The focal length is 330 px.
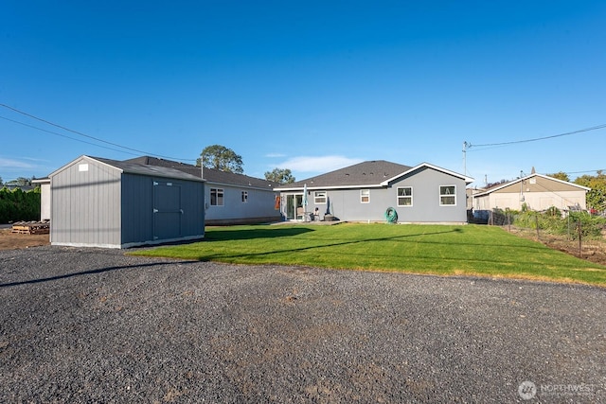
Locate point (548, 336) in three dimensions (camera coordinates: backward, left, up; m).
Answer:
(-3.46, -2.54, -1.39)

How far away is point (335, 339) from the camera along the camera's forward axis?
3387 mm

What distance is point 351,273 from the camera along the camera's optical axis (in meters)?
6.36

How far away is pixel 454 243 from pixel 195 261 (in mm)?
8130

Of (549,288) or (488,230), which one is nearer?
(549,288)

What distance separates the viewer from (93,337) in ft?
11.3

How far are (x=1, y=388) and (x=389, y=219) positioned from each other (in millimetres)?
19669

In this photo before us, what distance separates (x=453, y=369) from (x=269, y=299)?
8.52 ft

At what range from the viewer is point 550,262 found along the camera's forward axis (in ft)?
24.7

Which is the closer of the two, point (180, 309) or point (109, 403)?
point (109, 403)

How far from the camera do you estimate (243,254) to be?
8.70m

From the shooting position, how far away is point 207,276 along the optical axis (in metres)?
6.12

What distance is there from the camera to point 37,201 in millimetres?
23328

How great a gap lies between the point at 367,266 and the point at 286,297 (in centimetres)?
274

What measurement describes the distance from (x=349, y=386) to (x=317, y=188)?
20.1 metres

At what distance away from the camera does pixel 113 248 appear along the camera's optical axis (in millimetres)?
9914

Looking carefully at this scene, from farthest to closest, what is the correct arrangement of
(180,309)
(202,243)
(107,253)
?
(202,243), (107,253), (180,309)

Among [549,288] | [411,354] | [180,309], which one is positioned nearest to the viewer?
[411,354]

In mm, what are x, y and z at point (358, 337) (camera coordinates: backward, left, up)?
(-3436, -569, -1391)

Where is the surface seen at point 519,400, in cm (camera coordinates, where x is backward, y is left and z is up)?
(-234, -151, -139)

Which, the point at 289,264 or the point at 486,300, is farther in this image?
the point at 289,264

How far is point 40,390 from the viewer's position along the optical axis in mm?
2439

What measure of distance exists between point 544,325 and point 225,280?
14.9ft
